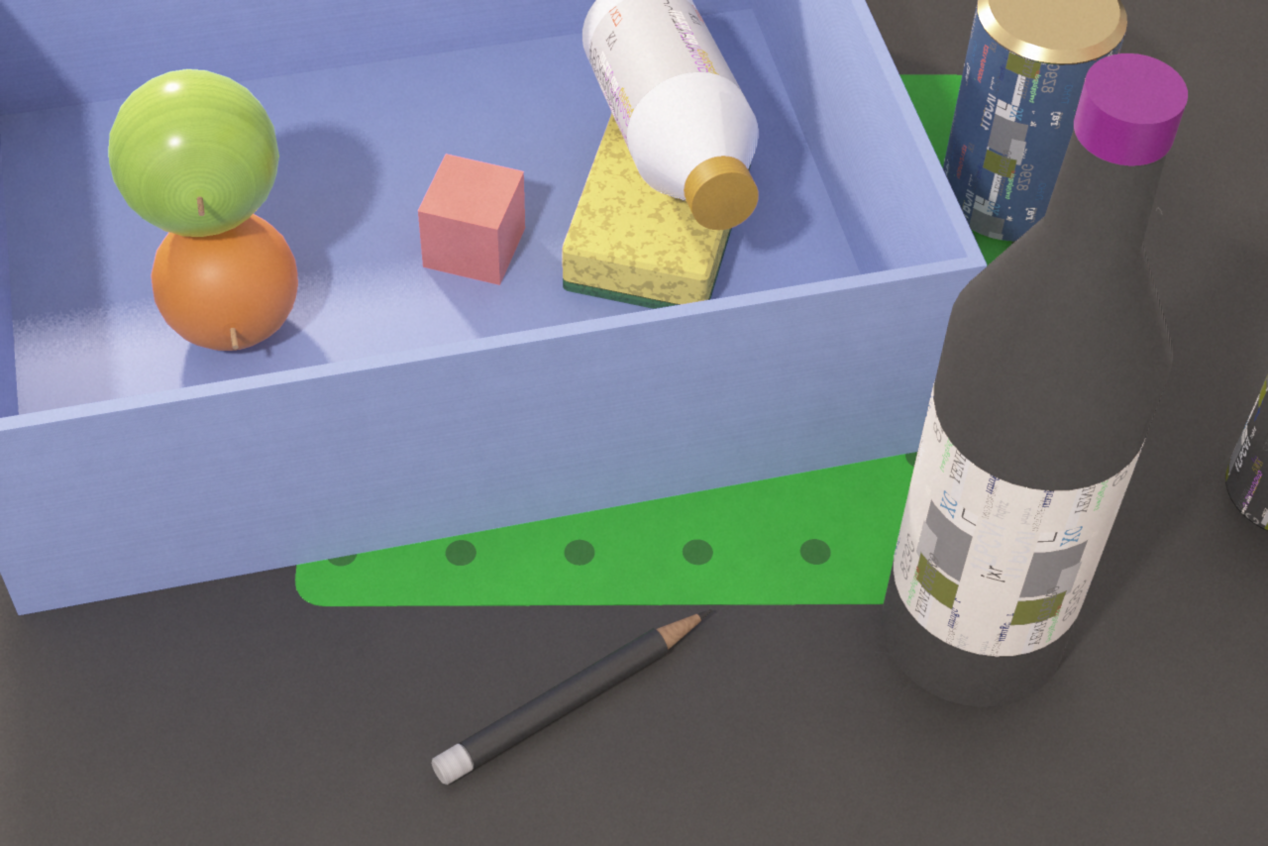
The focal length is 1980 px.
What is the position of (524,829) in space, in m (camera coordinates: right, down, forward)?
(-0.042, 0.156, 0.763)

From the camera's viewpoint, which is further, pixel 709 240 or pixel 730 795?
pixel 709 240

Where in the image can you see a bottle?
(1039,411)

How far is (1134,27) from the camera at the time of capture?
1.051 metres

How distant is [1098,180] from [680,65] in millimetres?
321

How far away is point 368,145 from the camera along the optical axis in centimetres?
97.9

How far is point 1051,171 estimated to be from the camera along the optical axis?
91.2 cm

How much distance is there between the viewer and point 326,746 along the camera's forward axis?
2.566ft

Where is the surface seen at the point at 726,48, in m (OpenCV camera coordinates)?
(0.048, -0.194, 1.028)

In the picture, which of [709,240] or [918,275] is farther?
[709,240]

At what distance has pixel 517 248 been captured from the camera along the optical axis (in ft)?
3.084

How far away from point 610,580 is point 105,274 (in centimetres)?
28.7

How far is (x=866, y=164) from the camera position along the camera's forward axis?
0.897m

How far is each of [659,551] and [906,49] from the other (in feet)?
1.125

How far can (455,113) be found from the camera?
994mm

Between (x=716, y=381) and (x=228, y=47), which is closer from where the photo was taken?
(x=716, y=381)

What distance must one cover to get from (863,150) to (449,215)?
0.622 feet

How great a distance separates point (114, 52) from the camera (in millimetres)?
971
